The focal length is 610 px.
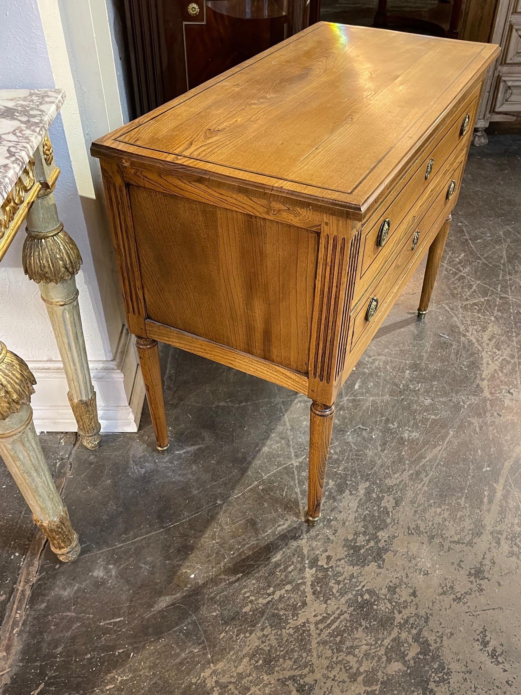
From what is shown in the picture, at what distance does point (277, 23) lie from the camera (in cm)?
209

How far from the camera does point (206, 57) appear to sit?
2084 mm

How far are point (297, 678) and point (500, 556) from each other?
58 cm

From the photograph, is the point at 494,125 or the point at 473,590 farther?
the point at 494,125

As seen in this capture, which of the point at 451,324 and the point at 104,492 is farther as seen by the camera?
the point at 451,324

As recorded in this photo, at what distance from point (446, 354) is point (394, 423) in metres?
0.39

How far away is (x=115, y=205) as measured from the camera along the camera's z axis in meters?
1.25

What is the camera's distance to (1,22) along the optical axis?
46.8 inches

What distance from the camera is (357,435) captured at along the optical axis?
177 centimetres

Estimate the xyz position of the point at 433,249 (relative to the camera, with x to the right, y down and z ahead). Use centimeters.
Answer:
(58, -33, 204)

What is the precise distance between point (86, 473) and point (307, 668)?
30.0 inches

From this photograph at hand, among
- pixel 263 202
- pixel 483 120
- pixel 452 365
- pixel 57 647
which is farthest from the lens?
pixel 483 120

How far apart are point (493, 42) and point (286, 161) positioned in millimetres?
2515

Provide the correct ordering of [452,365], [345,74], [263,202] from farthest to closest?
[452,365] → [345,74] → [263,202]

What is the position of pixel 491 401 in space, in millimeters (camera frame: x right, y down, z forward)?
(716, 167, 1888)

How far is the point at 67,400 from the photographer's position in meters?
1.71

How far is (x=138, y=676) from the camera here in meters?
1.24

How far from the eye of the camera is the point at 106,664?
125cm

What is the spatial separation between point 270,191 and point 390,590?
94cm

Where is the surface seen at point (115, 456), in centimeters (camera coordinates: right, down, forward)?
(-41, 30, 170)

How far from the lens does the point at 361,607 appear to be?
1.36 metres

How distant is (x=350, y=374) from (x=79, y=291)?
0.93 meters

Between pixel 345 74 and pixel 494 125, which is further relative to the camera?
pixel 494 125
